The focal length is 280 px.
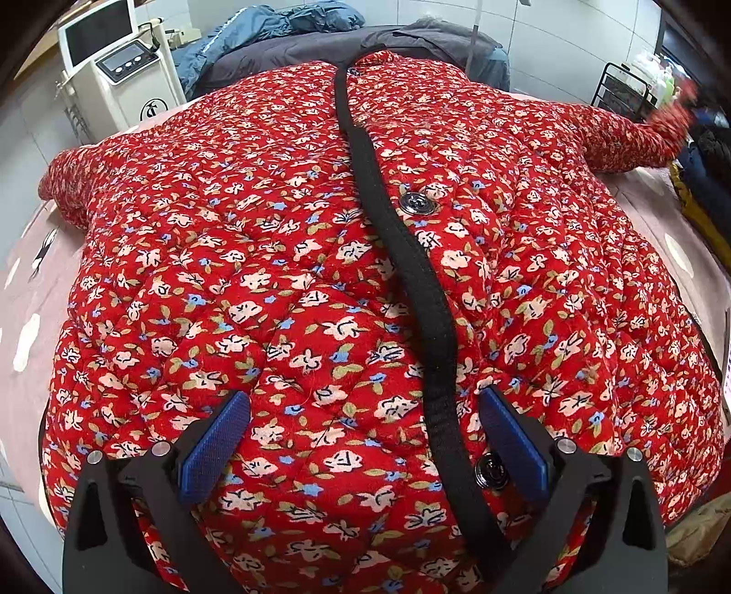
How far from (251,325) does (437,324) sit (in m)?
0.07

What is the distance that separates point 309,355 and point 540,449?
0.294ft

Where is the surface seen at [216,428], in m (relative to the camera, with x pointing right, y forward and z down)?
(-0.047, 0.076, 0.039)

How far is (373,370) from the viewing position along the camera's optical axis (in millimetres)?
101

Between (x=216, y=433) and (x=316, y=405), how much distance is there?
1.50 inches

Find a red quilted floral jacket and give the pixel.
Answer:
[283, 255]

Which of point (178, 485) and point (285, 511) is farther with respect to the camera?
point (285, 511)

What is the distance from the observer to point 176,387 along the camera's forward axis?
0.09 meters

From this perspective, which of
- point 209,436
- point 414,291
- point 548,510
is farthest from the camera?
point 414,291

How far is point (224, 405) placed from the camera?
86 mm

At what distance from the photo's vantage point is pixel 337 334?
103 mm

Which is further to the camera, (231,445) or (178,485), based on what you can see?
(231,445)

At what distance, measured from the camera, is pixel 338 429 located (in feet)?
0.31

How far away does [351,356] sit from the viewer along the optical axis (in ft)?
0.33

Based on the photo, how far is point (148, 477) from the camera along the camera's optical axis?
0.05 m

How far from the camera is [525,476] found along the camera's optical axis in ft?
0.23

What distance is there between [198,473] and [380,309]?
8.8 cm

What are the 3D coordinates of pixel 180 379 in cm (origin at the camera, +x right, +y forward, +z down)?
(-7.4, 9.4, 2.8)
